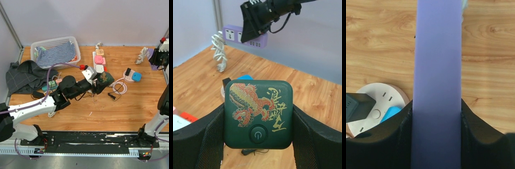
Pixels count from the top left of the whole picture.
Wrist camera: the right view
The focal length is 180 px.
Going straight from the point at <377, 132> to the purple power strip located at <437, 54> covers 5.7 cm.
As the crow flies, the point at <360, 128> to the point at <376, 51> is 13.5 cm.
The z-distance from the camera to the purple power strip located at <437, 54> is 11.2 cm.
